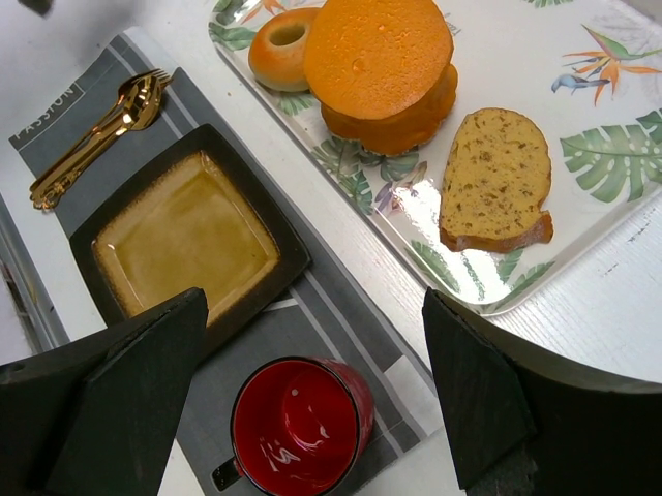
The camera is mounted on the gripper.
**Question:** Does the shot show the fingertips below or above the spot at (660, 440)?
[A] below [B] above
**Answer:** B

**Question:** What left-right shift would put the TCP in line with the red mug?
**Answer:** Left by 18 millimetres.

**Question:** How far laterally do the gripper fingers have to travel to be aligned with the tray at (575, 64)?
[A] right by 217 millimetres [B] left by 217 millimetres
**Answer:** A

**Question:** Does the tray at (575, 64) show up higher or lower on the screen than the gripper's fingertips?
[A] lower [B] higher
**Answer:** B

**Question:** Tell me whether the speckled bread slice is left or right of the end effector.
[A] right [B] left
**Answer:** A

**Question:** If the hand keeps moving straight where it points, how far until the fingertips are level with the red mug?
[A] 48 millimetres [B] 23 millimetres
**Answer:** B

